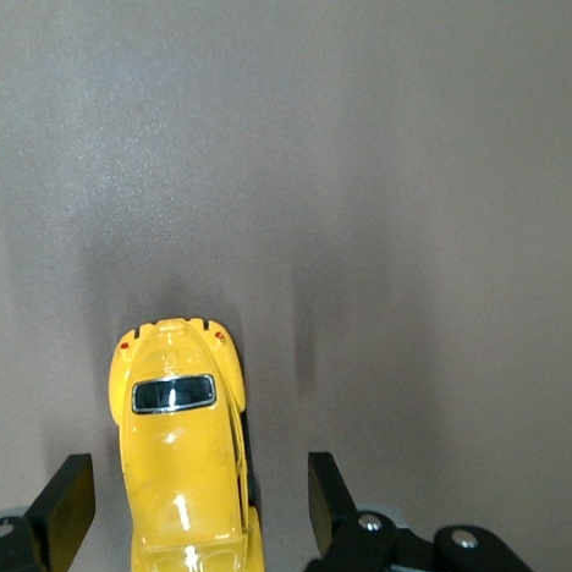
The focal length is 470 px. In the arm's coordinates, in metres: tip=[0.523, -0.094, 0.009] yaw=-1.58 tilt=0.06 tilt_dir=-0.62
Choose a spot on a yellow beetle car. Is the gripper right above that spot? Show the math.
Yellow beetle car: at (187, 465)
Spot straight below the gripper: (201, 467)
Gap right in the image: about -0.004 m
Gap up in the image: about 0.006 m
Image right, in the arm's axes = (cos(yaw), sin(yaw)) = (cos(-1.58), sin(-1.58)) = (-0.009, -1.000)
Image up, in the arm's axes = (-sin(yaw), cos(yaw)) = (1.000, -0.009)
Move = gap right * image right + gap up * image up = -0.004 * (-0.009, -1.000) + 0.006 * (1.000, -0.009) = (0.006, 0.004) m
Target = tip + move = (0.523, -0.094) + (0.006, 0.004) = (0.529, -0.090) m
Length of the move = sqrt(0.006^2 + 0.004^2) = 0.007 m
Lined up (within 0.02 m)? 0.007 < 0.02, so yes
